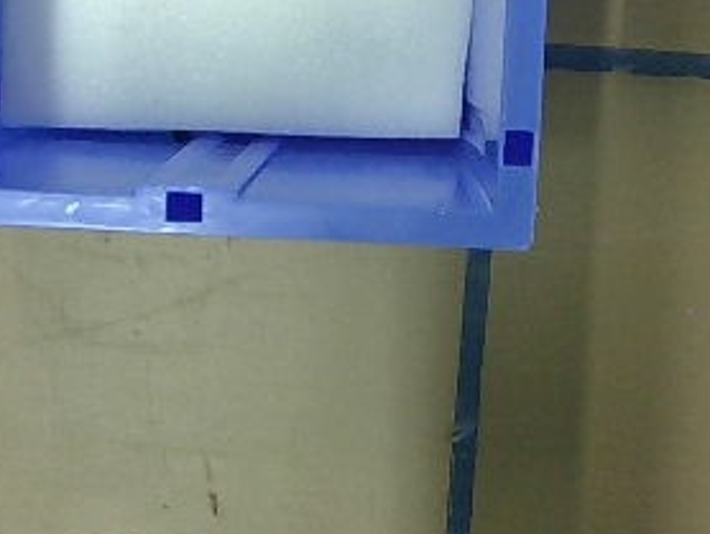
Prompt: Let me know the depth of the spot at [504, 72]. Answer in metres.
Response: 0.34 metres.

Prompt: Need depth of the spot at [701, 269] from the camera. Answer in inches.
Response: 19 inches.

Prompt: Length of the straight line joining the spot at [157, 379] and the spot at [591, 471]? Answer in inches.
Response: 7 inches.

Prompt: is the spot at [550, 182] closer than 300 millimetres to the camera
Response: No.

